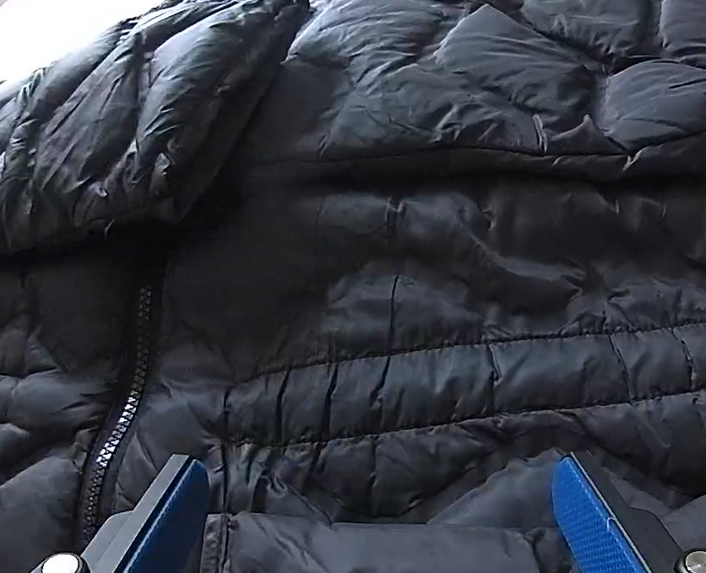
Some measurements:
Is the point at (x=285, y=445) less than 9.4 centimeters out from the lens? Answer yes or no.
No
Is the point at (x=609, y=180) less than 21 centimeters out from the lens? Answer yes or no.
Yes
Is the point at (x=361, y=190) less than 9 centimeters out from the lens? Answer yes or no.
No
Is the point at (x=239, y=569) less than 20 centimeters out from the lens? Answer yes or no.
Yes
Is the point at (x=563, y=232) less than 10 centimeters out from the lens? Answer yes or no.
No
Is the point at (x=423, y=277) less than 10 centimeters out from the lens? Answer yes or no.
No
